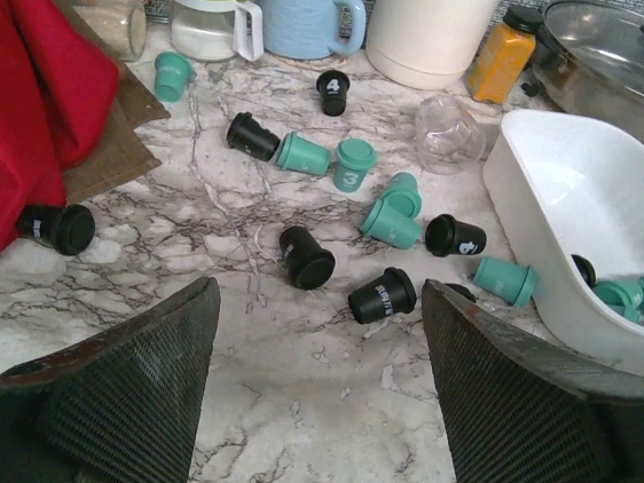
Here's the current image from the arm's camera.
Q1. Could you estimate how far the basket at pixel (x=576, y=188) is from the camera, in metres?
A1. Around 0.481 m.

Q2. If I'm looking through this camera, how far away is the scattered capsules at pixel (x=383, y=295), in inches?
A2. Around 12.4 in.

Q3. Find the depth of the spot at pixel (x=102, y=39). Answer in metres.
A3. Around 0.430 m.

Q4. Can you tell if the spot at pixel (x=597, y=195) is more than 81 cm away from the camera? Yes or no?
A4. No.

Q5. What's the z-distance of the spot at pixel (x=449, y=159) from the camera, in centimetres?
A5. Around 47.0 cm.

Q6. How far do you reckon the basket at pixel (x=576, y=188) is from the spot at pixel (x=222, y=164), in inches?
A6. Around 14.7 in.

